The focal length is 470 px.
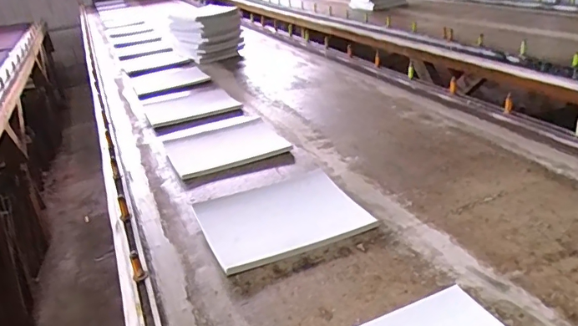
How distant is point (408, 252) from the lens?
73.5 centimetres

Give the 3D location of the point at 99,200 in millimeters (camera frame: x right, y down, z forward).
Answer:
(-1108, 218, 2726)

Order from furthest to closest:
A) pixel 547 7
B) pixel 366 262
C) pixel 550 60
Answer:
pixel 547 7
pixel 550 60
pixel 366 262

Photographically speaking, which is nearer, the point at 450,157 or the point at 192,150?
the point at 450,157

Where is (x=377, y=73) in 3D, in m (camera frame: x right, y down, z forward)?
(0.305, -0.311, 1.613)

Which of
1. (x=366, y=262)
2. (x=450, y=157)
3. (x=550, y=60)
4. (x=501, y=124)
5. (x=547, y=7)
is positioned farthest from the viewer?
(x=547, y=7)

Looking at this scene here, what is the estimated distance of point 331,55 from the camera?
1.93 metres

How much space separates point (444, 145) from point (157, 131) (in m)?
0.76

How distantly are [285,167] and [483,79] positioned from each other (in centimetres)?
110.8

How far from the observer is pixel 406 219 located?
2.699ft

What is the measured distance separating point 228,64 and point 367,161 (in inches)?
50.54

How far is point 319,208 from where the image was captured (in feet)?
2.79

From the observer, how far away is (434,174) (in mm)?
958

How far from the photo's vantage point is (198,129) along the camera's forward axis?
128.9cm

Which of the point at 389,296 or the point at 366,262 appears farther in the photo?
the point at 366,262

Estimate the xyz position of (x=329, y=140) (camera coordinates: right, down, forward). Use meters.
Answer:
(0.103, -0.058, 1.180)

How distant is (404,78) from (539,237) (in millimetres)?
895

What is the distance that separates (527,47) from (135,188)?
4.247 feet

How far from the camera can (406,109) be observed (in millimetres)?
1338

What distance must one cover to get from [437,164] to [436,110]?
1.111ft

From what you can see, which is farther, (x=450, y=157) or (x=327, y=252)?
(x=450, y=157)

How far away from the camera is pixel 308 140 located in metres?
1.18

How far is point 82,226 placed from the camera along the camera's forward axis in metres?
2.49
